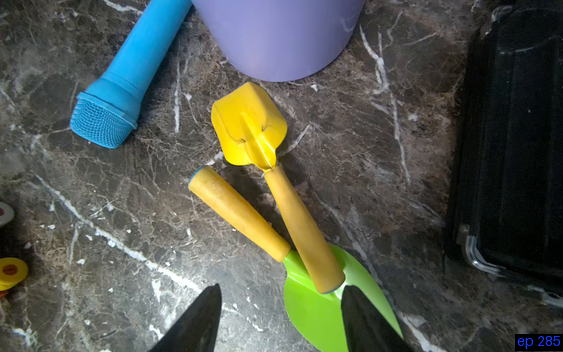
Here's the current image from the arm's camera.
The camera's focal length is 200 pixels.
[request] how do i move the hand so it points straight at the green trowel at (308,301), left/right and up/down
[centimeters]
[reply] 2.4 cm right / 7.2 cm down.
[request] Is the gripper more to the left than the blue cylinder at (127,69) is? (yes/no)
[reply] No.
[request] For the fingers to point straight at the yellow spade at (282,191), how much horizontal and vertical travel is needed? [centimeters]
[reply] 0.2 cm right / 0.7 cm up.
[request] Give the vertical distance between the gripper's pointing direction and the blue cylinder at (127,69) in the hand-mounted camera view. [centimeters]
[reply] 9.3 cm up.
